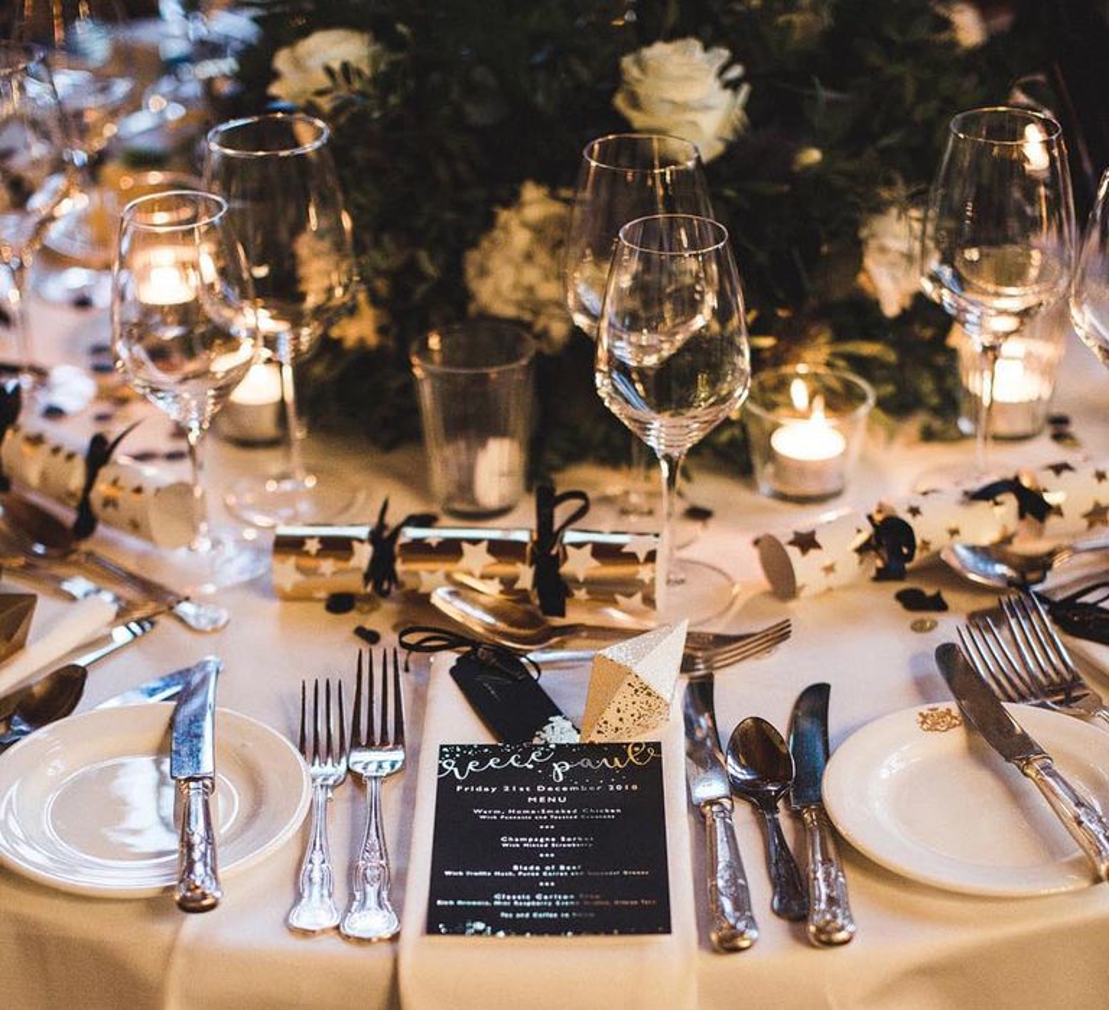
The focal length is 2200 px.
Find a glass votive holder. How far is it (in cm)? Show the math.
Location: (475, 413)
Opposite edges: (474, 321), (478, 517)
Apparent size = √((478 − 474)² + (517 − 321)²) = 196 px
Actual size ≈ 12.0 cm
Depth = focal length × actual size / apparent size = 2200 × 12.0 / 196 = 134.7 cm
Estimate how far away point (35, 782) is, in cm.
107.1
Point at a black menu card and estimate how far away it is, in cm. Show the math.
Location: (549, 841)
Opposite edges: (433, 850), (664, 830)
Apparent size = √((664 − 433)² + (850 − 830)²) = 232 px
Actual size ≈ 10.8 cm
Depth = focal length × actual size / apparent size = 2200 × 10.8 / 232 = 102.4 cm
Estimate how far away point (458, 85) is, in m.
1.392
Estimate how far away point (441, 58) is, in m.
1.399
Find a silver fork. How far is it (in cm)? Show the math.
Location: (371, 771)
Opposite edges: (368, 938), (383, 650)
Apparent size = √((383 − 368)² + (938 − 650)²) = 288 px
Actual size ≈ 13.5 cm
Depth = focal length × actual size / apparent size = 2200 × 13.5 / 288 = 103.1 cm
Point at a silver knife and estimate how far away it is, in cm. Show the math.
Location: (716, 823)
Opposite edges: (696, 678), (737, 950)
Apparent size = √((737 − 696)² + (950 − 678)²) = 275 px
Actual size ≈ 12.9 cm
Depth = focal length × actual size / apparent size = 2200 × 12.9 / 275 = 103.2 cm
